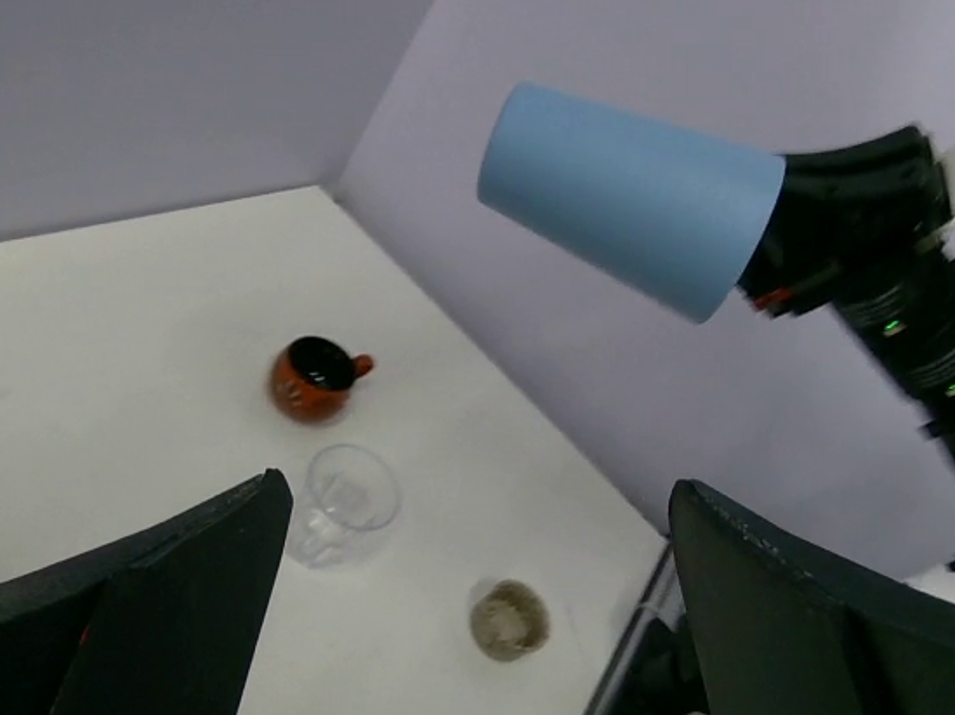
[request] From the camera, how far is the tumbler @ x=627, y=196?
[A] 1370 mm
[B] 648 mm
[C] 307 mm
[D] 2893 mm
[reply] [C]
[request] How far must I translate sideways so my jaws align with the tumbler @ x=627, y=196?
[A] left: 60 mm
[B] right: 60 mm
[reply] [B]
